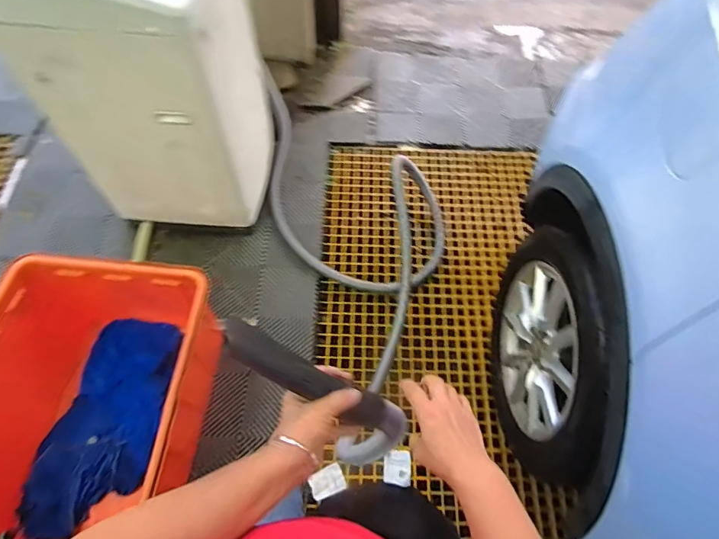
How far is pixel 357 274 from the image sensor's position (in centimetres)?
171.1

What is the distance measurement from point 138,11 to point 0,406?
3.574 feet

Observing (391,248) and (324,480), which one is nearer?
(324,480)

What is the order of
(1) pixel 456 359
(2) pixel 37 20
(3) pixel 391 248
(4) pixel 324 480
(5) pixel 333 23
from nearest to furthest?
1. (4) pixel 324 480
2. (2) pixel 37 20
3. (1) pixel 456 359
4. (3) pixel 391 248
5. (5) pixel 333 23

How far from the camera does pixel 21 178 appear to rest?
70.31 inches

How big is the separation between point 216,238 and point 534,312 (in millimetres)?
1170

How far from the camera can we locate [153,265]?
50.33 inches

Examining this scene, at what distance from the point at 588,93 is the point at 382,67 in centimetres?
127.9

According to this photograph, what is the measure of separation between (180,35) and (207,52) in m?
0.58

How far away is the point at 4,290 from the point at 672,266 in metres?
1.47

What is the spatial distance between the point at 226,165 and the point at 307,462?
4.409 ft

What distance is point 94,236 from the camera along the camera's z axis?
1630mm

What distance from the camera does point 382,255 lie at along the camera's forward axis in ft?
5.69

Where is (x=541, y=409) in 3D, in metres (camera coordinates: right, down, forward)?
(0.475, 0.365, 1.162)

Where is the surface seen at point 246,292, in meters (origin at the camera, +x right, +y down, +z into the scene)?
(-0.398, 0.085, 1.629)

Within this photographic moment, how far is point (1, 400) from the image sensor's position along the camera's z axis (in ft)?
4.10

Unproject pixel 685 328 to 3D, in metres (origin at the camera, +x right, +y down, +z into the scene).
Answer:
(0.471, 0.087, 0.645)

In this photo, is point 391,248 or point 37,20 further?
point 391,248

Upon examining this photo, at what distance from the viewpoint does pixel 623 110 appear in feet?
3.34

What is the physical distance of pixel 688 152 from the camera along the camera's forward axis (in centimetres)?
76.6

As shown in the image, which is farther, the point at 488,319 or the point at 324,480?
the point at 488,319

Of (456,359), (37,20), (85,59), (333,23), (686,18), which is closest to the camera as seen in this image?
(686,18)

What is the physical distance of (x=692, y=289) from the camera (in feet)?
2.13
